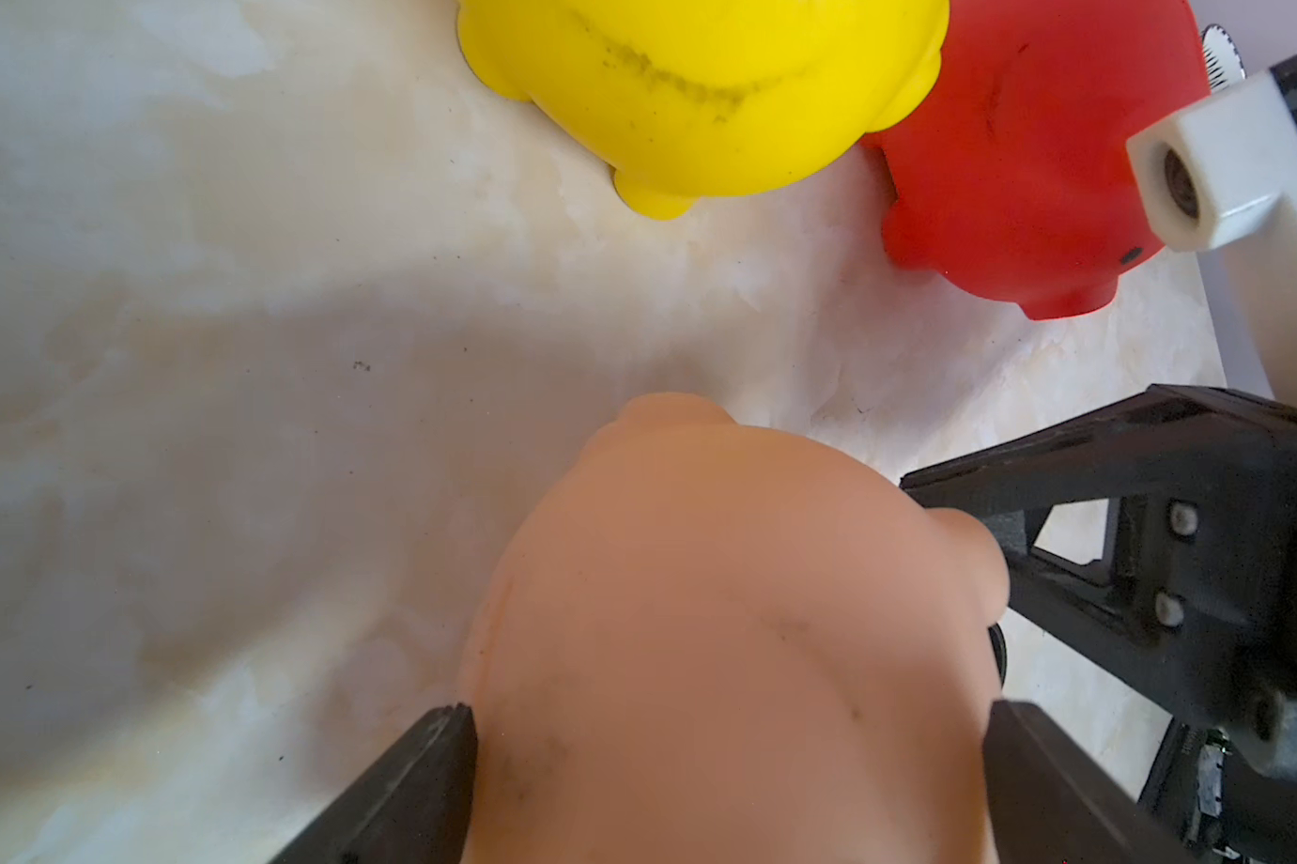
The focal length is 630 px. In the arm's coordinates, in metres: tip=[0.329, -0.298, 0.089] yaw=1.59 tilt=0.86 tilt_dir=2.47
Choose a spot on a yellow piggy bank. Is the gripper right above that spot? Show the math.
Yellow piggy bank: at (706, 0)
Going straight down, the gripper lands at: (722, 747)
Gap right in the picture ≈ -0.004 m
Gap up in the picture ≈ 0.115 m
Picture right, in the arm's axes = (cos(yaw), sin(yaw)) = (cos(1.59), sin(1.59)) = (-0.019, 1.000)
Picture up, in the arm's axes = (-sin(yaw), cos(yaw)) = (-1.000, -0.019)
Move = gap right × picture right + gap up × picture up = -0.004 × (-0.019, 1.000) + 0.115 × (-1.000, -0.019) = (-0.115, -0.006) m
New position = tip + move = (0.329, -0.298) + (-0.115, -0.006) = (0.214, -0.304) m
Distance to move = √((-0.115)² + (-0.006)²) = 0.115 m
Lined up (within 0.02 m)? 0.115 ≥ 0.02, so no
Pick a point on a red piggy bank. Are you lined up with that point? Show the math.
Red piggy bank: at (1075, 51)
Going straight down, the gripper lands at: (722, 747)
Gap right in the picture ≈ 0.130 m
Gap up in the picture ≈ 0.160 m
Picture right, in the arm's axes = (cos(yaw), sin(yaw)) = (cos(1.59), sin(1.59)) = (-0.019, 1.000)
Picture up, in the arm's axes = (-sin(yaw), cos(yaw)) = (-1.000, -0.019)
Move = gap right × picture right + gap up × picture up = 0.130 × (-0.019, 1.000) + 0.160 × (-1.000, -0.019) = (-0.162, 0.127) m
New position = tip + move = (0.329, -0.298) + (-0.162, 0.127) = (0.167, -0.171) m
Distance to move = √((-0.162)² + 0.127²) = 0.206 m
Lined up (within 0.02 m)? 0.206 ≥ 0.02, so no
